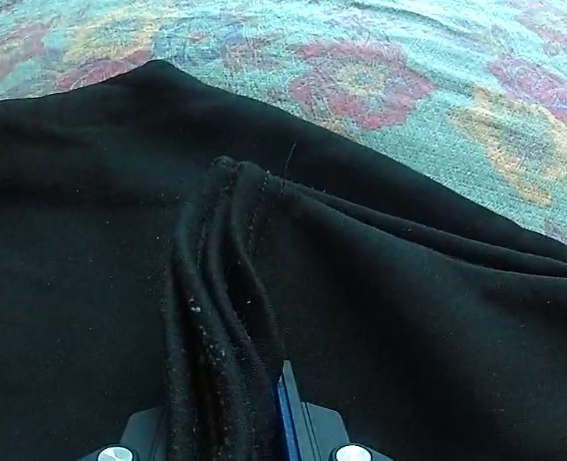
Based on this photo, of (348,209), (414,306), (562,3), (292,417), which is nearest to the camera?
(292,417)

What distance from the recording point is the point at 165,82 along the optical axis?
19.9 cm

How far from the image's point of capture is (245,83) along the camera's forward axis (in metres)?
0.229

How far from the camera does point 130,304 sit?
0.149 meters

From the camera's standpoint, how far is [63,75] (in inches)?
9.59

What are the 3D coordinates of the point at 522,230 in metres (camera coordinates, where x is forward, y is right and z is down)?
(0.155, 0.095, -0.002)

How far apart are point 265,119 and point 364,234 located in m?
0.073

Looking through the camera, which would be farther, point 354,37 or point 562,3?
point 562,3

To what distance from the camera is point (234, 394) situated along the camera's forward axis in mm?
92

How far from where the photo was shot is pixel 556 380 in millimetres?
116

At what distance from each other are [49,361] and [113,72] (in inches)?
7.02

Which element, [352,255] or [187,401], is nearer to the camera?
[187,401]

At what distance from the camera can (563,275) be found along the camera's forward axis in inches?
5.31

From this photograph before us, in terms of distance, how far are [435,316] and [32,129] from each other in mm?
198

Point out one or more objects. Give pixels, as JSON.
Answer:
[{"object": "pants", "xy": [222, 289]}]

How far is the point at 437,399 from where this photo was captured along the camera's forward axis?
0.393 feet

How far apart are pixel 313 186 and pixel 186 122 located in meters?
0.067

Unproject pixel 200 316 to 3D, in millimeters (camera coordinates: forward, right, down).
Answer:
(108, -21, 22)
